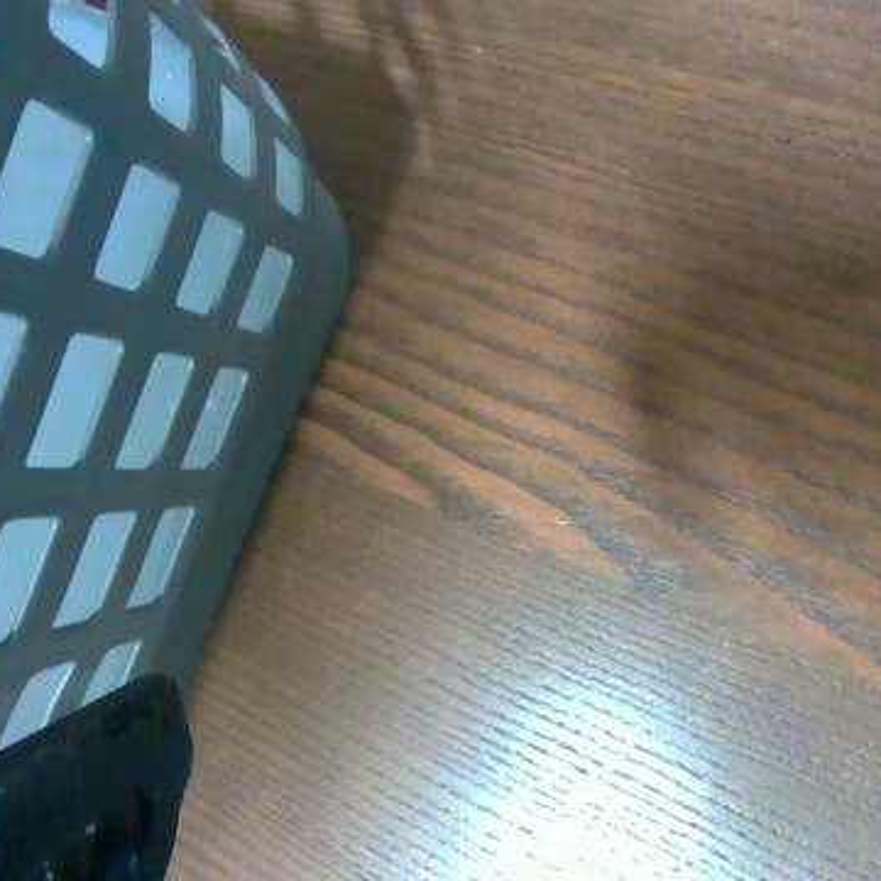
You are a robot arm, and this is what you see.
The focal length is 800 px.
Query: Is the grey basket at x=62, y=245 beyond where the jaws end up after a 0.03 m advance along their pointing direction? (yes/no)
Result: Yes.
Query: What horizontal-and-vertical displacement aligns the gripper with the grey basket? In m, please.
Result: 0.081 to the left, 0.044 up
